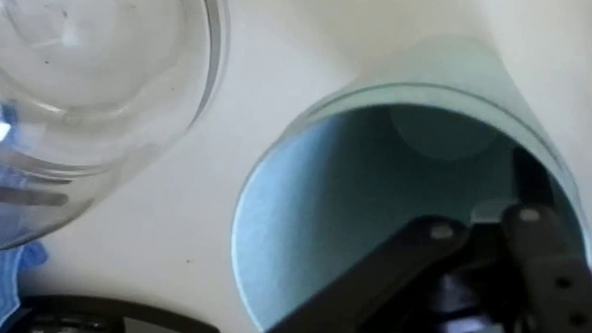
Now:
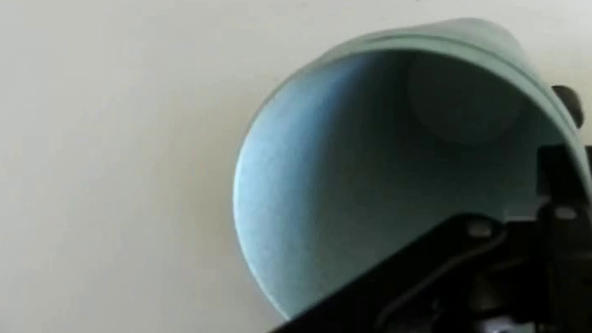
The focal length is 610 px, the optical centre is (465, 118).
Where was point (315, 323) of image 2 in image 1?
on the gripper
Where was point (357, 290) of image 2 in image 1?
on the gripper
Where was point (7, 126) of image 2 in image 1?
out of view
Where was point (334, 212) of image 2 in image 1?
moved
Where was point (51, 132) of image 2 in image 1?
out of view
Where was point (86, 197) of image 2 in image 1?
out of view
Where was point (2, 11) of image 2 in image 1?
out of view
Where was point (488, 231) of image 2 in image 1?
on the gripper
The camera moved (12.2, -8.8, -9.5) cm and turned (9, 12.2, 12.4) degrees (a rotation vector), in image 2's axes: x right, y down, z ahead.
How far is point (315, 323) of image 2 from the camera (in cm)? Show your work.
In image 1: it moves with the camera, so can't triangulate
Estimated depth ≈ 9.4 cm
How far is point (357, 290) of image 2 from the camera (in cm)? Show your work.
In image 1: it moves with the camera, so can't triangulate
Estimated depth ≈ 10.3 cm
